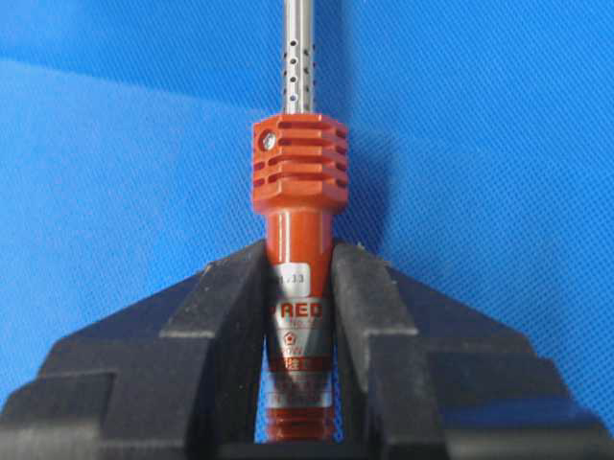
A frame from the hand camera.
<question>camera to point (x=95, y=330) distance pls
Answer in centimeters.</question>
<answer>8.8 cm</answer>
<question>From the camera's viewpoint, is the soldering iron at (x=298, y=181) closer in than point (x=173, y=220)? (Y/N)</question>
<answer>Y</answer>
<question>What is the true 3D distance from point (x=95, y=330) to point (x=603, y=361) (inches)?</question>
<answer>4.6 in</answer>
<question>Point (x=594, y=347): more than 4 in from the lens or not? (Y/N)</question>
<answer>Y</answer>
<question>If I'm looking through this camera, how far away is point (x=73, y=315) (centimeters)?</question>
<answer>17.2 cm</answer>
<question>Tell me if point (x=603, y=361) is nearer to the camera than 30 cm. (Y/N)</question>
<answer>Y</answer>
